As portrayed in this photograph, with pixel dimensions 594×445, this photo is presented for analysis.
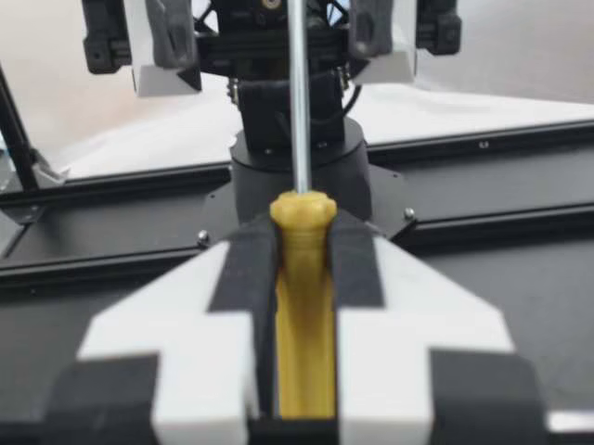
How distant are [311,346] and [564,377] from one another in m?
0.335

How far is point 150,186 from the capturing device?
0.696 m

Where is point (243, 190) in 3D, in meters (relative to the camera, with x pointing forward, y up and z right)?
(0.519, 0.036, -0.044)

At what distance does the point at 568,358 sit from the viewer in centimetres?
41.4

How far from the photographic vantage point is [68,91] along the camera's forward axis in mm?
702

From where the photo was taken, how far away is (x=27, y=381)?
446 mm

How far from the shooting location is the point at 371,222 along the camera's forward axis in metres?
0.541

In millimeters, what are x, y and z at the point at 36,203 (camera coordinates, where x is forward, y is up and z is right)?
(697, 33, -304)

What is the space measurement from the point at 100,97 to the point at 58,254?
225 mm

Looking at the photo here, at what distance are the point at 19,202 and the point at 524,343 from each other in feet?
1.878

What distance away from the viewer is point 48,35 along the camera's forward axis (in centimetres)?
66.3

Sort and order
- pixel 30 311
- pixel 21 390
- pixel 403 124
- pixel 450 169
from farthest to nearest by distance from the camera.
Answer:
pixel 403 124
pixel 450 169
pixel 30 311
pixel 21 390

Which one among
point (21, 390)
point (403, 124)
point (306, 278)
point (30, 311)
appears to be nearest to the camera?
point (306, 278)

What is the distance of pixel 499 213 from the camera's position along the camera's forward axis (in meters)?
0.552

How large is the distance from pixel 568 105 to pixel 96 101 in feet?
1.970

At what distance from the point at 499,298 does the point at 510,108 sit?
0.394 meters

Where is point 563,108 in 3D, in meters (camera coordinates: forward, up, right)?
(0.764, 0.160, 0.349)

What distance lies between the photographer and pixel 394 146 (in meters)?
0.693

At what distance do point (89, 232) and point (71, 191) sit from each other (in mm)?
95

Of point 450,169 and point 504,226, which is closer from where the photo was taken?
point 504,226

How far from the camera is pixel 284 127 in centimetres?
49.5

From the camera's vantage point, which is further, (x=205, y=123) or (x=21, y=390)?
(x=205, y=123)

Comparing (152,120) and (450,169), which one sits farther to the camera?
(152,120)
